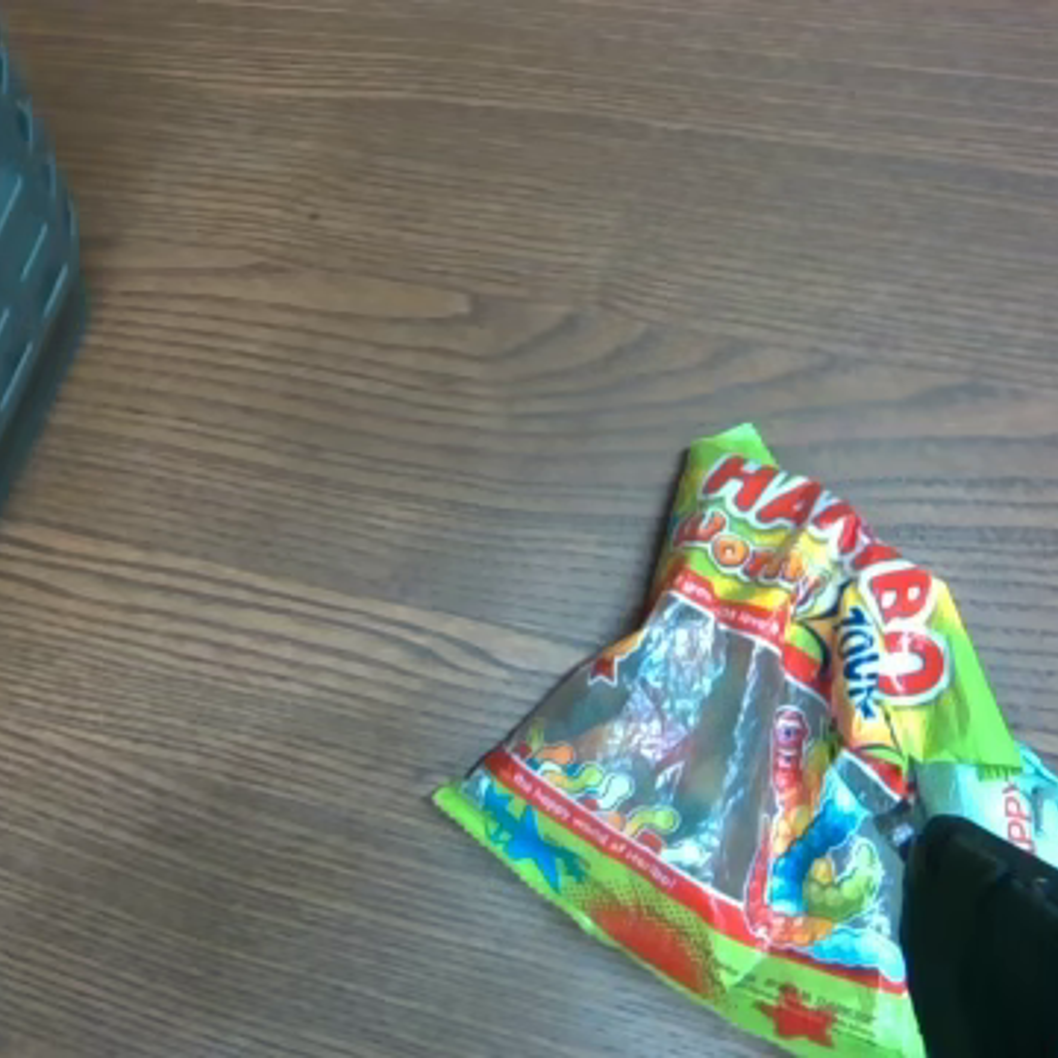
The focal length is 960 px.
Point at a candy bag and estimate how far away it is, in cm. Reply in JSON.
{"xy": [689, 797], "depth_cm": 26.6}
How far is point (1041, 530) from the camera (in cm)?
31.5
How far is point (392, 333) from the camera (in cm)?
36.0
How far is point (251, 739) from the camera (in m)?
0.319
